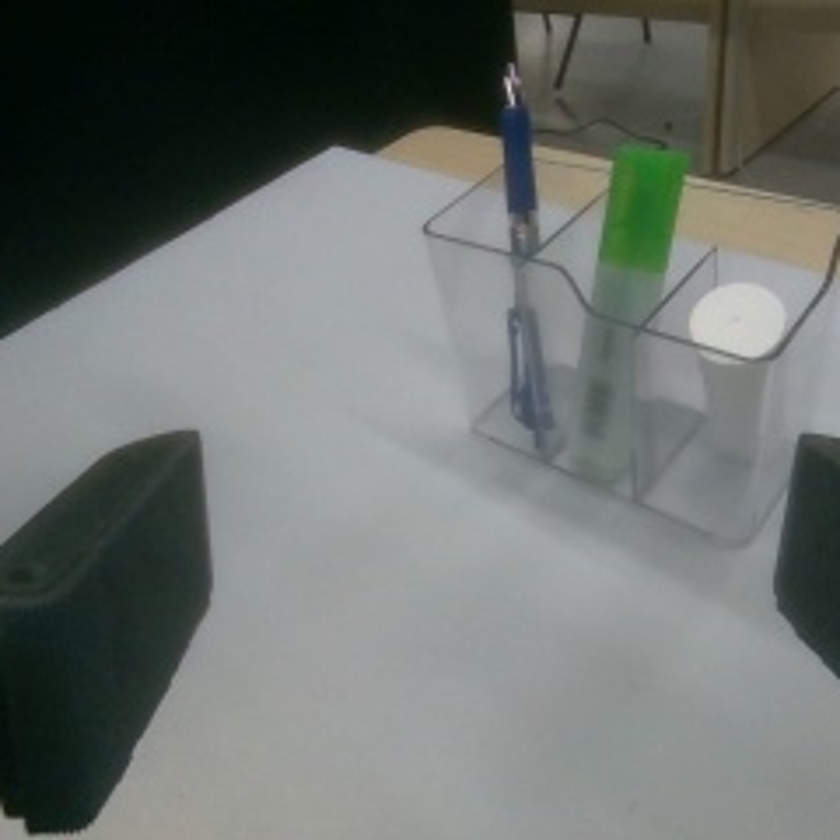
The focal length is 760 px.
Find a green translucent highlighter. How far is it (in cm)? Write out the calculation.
Position in the image: (649, 180)
Edges: (596, 481), (653, 150)
Apparent size = √((653 − 596)² + (481 − 150)²) = 336 px
True size ≈ 12.1 cm
Depth = focal length × true size / apparent size = 760 × 12.1 / 336 = 27.4 cm
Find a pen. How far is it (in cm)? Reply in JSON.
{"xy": [523, 334], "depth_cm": 27.0}
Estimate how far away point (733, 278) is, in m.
0.261
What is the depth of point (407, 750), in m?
0.238
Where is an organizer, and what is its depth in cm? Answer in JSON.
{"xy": [677, 390], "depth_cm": 23.6}
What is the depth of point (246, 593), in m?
0.296
